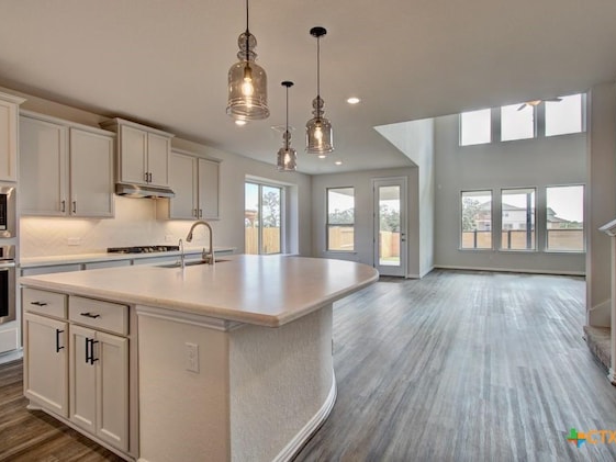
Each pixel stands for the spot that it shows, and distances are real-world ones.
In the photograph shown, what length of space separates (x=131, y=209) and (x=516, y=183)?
28.5 ft

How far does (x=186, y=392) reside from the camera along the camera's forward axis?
1545 millimetres

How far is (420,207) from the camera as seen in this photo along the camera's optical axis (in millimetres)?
7792

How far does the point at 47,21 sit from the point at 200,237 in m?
3.65

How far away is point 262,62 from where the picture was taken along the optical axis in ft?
9.08

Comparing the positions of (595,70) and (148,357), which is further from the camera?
(595,70)

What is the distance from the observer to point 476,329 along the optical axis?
396 centimetres

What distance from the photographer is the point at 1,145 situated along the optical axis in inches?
116

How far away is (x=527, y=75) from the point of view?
2.98 metres

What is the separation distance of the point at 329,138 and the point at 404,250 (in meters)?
5.77

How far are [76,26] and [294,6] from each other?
1.47 metres

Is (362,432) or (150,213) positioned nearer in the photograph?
(362,432)

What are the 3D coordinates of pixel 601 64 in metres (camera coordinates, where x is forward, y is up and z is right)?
(2.82, 1.37, 2.41)

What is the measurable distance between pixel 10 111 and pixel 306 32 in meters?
2.62

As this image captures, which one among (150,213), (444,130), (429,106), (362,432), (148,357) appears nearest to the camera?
(148,357)

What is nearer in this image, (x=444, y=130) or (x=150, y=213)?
(x=150, y=213)

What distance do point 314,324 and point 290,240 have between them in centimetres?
628

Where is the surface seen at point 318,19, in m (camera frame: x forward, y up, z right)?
(2.20, 1.34, 0.07)

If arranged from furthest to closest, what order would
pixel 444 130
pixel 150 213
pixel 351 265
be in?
pixel 444 130 > pixel 150 213 > pixel 351 265

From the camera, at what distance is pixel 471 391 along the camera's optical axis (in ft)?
8.21

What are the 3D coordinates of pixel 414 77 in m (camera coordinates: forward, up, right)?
(3.06, 1.35, 0.94)

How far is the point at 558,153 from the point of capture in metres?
8.32

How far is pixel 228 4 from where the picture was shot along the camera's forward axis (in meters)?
2.08
